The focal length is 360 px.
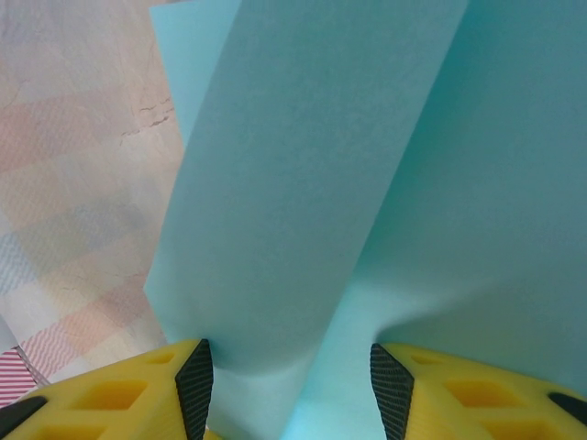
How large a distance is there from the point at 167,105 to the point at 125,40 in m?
0.022

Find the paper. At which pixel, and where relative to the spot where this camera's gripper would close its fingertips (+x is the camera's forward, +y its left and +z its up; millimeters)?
(321, 183), offset (-25, -5, 42)

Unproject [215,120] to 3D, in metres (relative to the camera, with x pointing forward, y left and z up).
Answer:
(0.071, 0.015, 0.020)

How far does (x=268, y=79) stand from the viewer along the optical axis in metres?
0.064

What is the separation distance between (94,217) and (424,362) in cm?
15.1

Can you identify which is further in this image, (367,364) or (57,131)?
(57,131)

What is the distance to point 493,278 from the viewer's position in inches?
2.62

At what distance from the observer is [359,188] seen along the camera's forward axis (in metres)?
0.066

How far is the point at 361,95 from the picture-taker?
5.9cm

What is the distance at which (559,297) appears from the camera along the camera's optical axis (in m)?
0.061

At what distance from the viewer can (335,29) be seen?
0.186ft

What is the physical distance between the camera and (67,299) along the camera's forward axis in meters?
0.253

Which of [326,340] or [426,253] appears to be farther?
[326,340]

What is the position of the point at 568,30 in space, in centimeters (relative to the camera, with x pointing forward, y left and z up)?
(4.7, -3.7, 2.5)

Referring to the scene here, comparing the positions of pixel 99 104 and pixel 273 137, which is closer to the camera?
pixel 273 137

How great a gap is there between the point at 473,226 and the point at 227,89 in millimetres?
52

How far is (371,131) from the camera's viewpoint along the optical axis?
0.061 meters

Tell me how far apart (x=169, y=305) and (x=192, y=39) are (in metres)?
0.066
